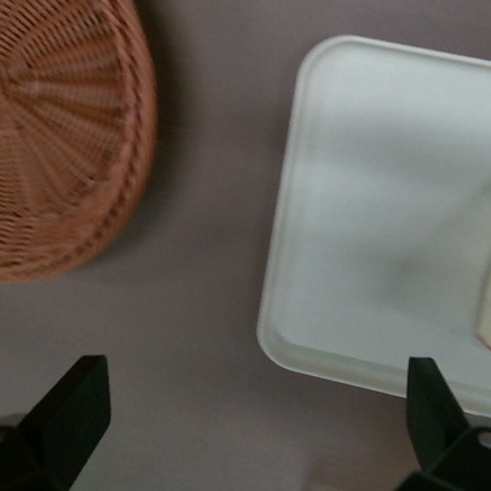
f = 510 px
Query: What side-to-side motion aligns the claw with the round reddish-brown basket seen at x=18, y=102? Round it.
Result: 20 centimetres left
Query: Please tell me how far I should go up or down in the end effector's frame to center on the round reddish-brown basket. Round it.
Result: 9 centimetres up
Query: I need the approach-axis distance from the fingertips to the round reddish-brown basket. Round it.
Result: 23 centimetres
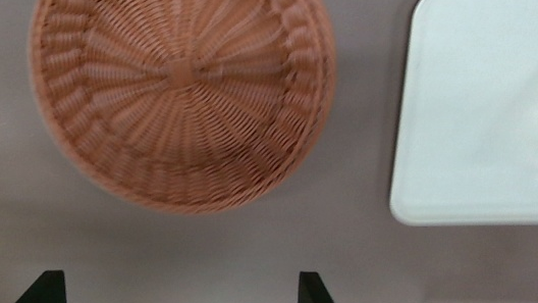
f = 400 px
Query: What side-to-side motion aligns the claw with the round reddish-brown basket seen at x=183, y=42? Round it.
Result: 2 centimetres left
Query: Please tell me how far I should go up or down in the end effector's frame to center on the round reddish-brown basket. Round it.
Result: 12 centimetres up
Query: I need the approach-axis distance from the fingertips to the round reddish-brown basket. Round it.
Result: 26 centimetres
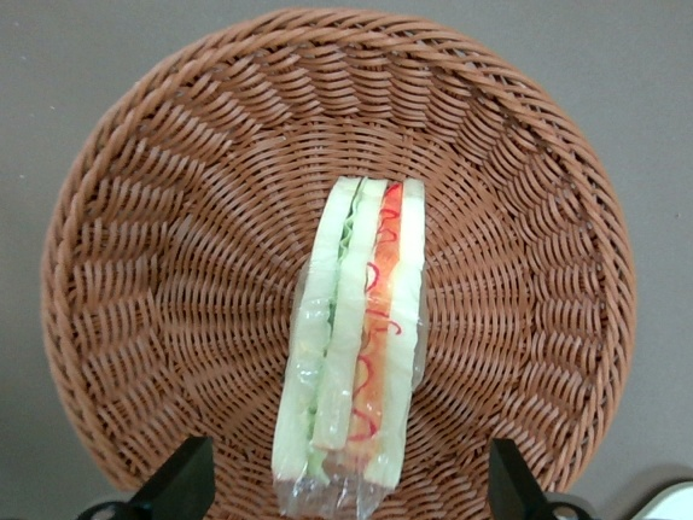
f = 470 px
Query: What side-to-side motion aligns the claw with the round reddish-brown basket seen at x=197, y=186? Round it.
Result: 9 centimetres left
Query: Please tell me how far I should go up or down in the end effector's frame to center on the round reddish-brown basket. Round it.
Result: 10 centimetres up
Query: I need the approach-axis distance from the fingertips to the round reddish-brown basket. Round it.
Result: 12 centimetres
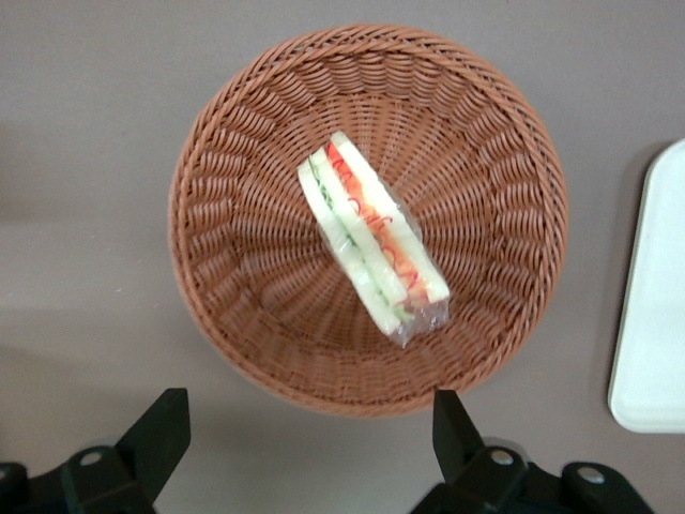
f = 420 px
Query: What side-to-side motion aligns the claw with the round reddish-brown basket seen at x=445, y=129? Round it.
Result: 9 centimetres right
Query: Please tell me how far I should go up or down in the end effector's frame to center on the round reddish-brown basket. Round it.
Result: 13 centimetres up
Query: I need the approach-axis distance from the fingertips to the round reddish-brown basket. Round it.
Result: 18 centimetres
